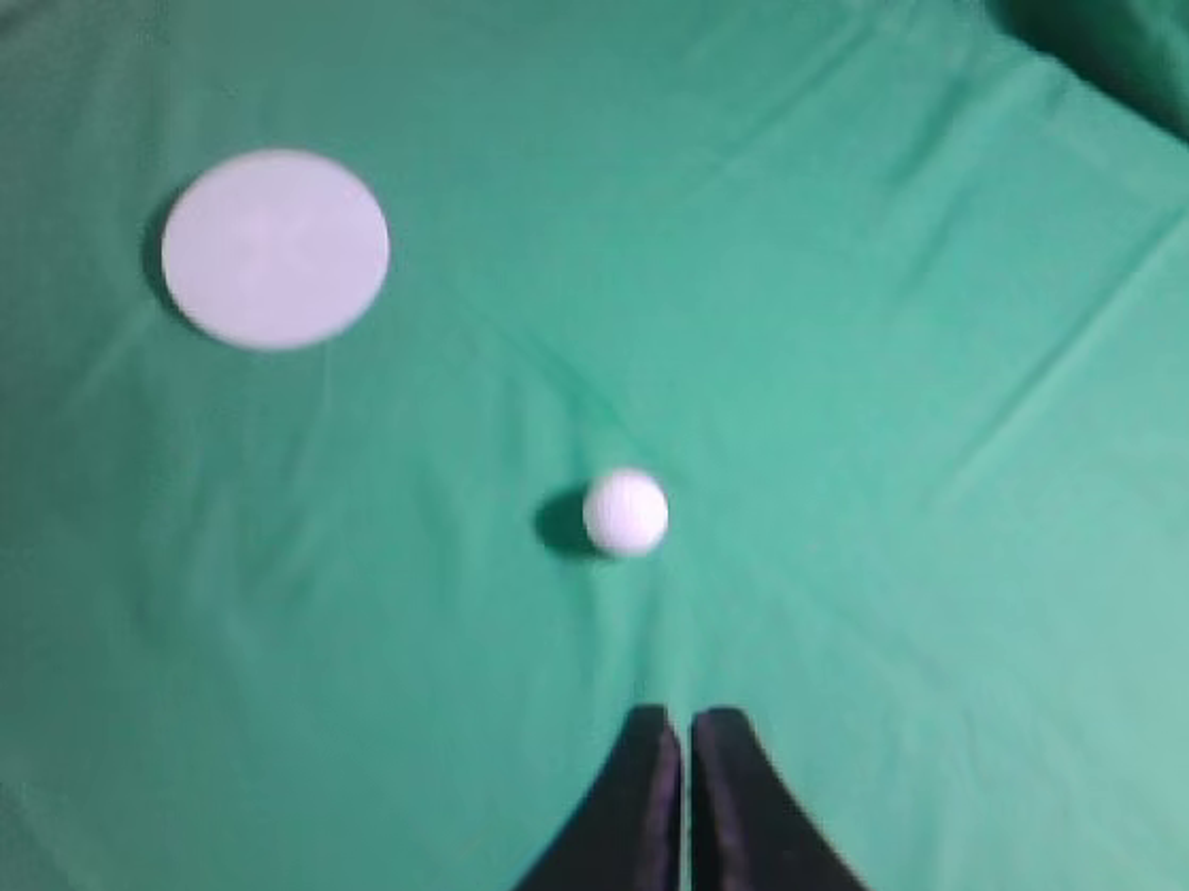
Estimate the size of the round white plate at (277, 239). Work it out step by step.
Actual span ≈ 12.5 cm
Edge pixels: (162, 249), (388, 249)
Apparent span = 388 - 162 = 226 px
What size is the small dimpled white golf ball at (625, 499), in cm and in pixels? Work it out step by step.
Actual span ≈ 4.2 cm
Edge pixels: (625, 468), (625, 556)
Apparent span = 556 - 468 = 88 px
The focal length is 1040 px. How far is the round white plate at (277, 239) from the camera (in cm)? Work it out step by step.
Distance from the camera = focal length * actual span / apparent span = 1040 * 12.5 / 226 = 57.5 cm
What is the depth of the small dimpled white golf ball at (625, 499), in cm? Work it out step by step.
Distance from the camera = focal length * actual span / apparent span = 1040 * 4.2 / 88 = 49.6 cm
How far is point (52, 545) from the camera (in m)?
0.529
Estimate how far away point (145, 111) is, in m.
0.648
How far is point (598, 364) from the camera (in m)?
0.571
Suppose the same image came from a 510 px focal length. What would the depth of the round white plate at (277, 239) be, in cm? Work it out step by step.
Distance from the camera = focal length * actual span / apparent span = 510 * 12.5 / 226 = 28.2 cm
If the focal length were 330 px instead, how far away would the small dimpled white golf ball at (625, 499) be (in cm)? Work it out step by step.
Distance from the camera = focal length * actual span / apparent span = 330 * 4.2 / 88 = 15.8 cm
